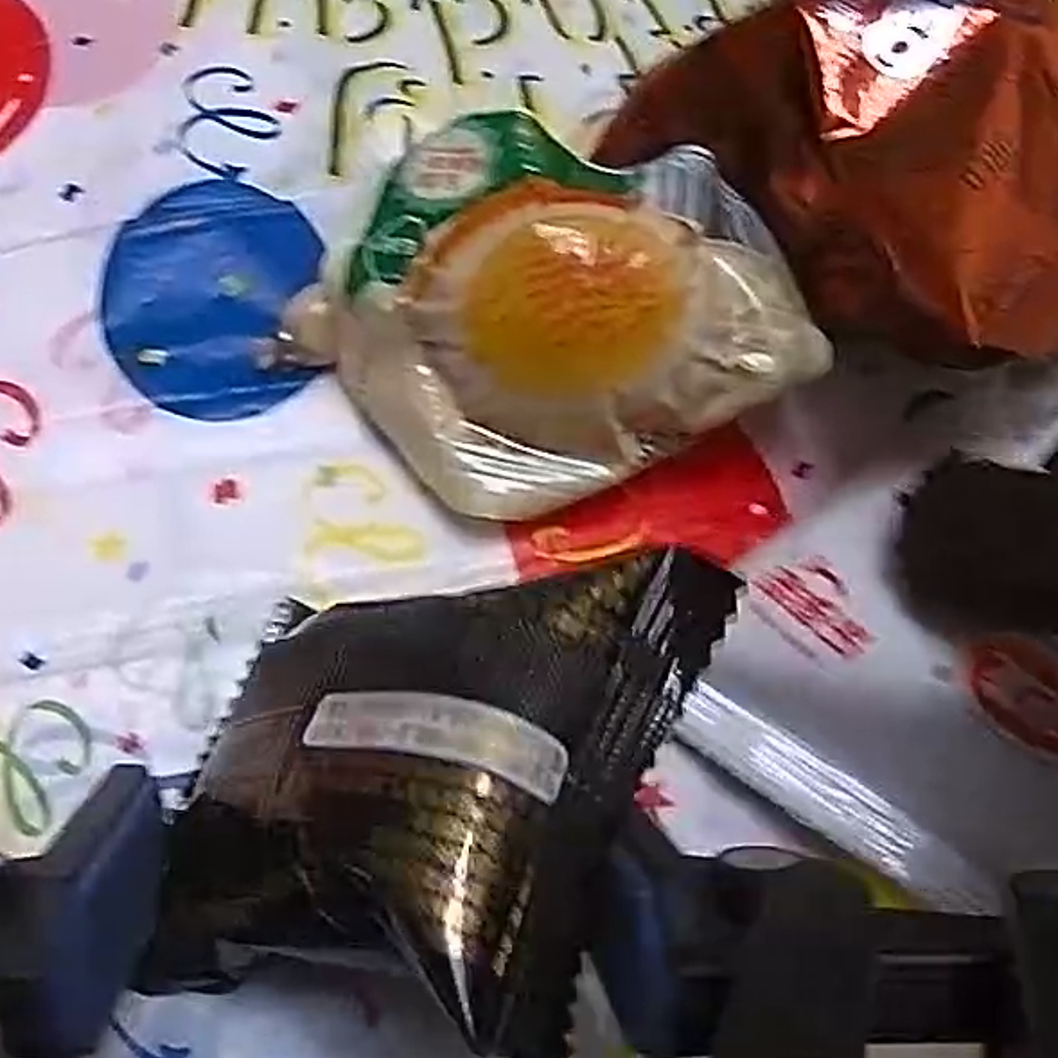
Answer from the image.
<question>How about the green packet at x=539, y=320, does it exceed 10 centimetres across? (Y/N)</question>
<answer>N</answer>
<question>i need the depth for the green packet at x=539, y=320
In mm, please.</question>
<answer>About 178 millimetres from the camera.</answer>
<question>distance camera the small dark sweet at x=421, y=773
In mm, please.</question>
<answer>Roughly 120 millimetres from the viewpoint.</answer>
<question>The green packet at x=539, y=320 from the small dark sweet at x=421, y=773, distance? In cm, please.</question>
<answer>Around 7.8 centimetres, point to point.</answer>
